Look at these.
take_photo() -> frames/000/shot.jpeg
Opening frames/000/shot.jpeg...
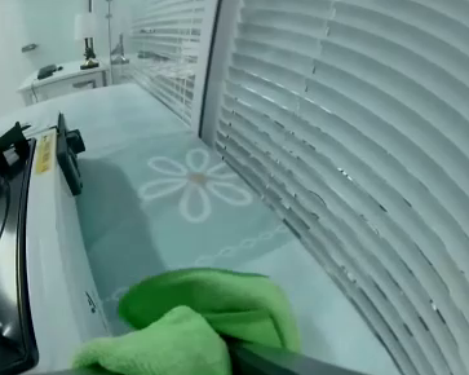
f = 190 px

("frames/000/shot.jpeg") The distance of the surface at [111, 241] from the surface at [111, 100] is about 0.485 m.
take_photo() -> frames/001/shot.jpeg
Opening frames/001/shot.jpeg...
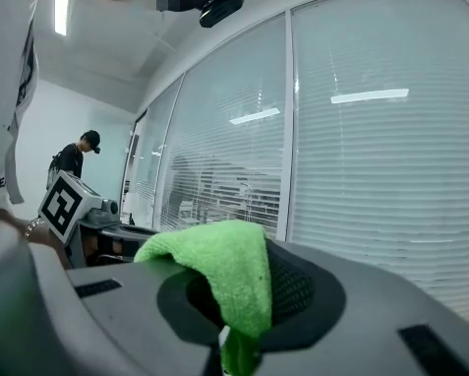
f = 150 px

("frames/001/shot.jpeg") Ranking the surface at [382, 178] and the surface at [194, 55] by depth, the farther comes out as the surface at [194, 55].
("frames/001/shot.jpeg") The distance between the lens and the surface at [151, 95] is 1.962 m.
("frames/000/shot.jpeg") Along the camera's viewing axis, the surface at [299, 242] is 0.229 m out.
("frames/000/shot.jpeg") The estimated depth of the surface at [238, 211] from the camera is 0.244 m.
